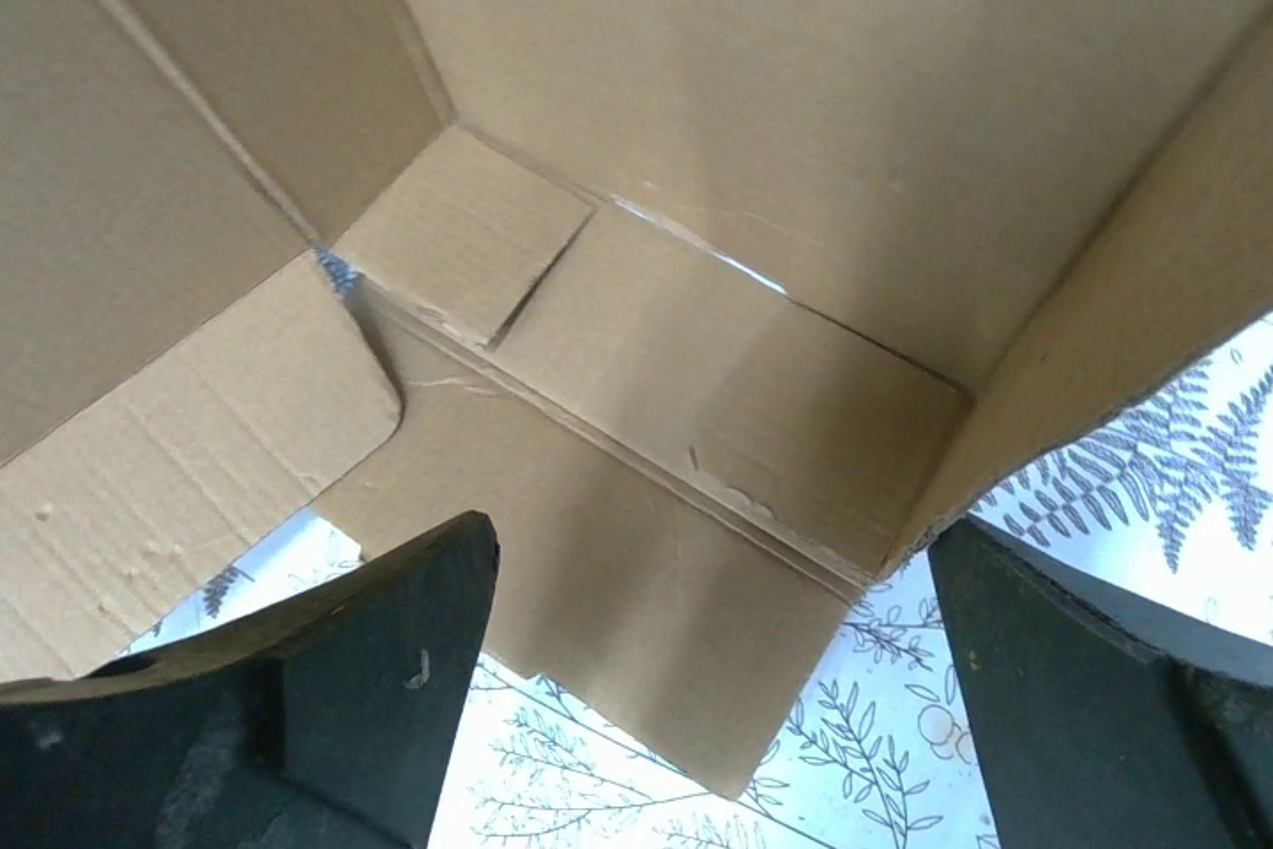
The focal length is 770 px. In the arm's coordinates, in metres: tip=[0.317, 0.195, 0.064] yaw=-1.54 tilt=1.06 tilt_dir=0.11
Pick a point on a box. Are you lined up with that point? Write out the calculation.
Box: pixel (1024, 190)
Spot straight below the gripper: (741, 539)
Error right in the image ≈ 0.058 m
Error up in the image ≈ 0.055 m
Image right, in the arm's axes = (cos(yaw), sin(yaw)) = (cos(-1.54), sin(-1.54)) = (0.031, -1.000)
Image up, in the arm's axes = (-sin(yaw), cos(yaw)) = (1.000, 0.031)
Move = error right × image right + error up × image up = 0.058 × (0.031, -1.000) + 0.055 × (1.000, 0.031) = (0.057, -0.056) m
New position = tip + move = (0.317, 0.195) + (0.057, -0.056) = (0.374, 0.139) m
Distance to move = √(0.057² + (-0.056)²) = 0.080 m
Lined up (within 0.02 m)? 0.080 ≥ 0.02, so no
